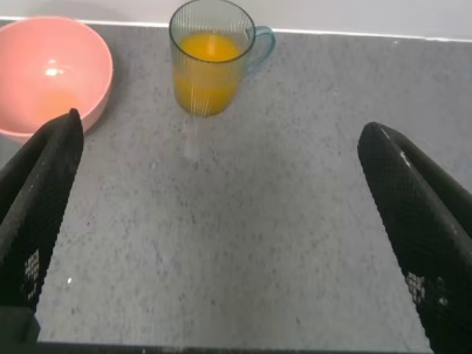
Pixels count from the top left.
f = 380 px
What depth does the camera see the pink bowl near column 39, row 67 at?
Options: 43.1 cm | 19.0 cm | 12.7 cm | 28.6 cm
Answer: 43.1 cm
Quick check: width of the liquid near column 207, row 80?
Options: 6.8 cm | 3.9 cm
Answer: 6.8 cm
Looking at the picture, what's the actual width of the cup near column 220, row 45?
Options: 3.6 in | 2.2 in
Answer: 3.6 in
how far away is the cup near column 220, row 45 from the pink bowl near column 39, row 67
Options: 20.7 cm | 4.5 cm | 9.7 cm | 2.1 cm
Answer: 20.7 cm
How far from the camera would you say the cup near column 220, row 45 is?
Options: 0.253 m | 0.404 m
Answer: 0.404 m
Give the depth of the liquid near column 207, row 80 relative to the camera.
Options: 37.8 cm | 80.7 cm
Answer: 37.8 cm
